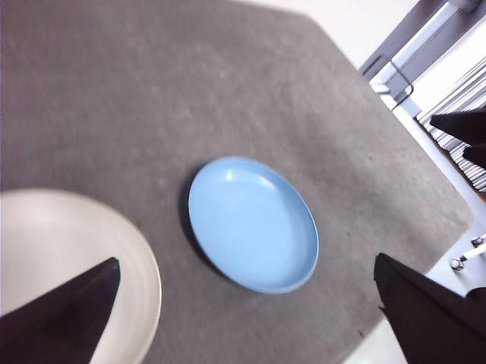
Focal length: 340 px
Looking at the white plate near <58, 233> and the blue plate near <254, 225>, the one closer to the robot's fingers is the white plate.
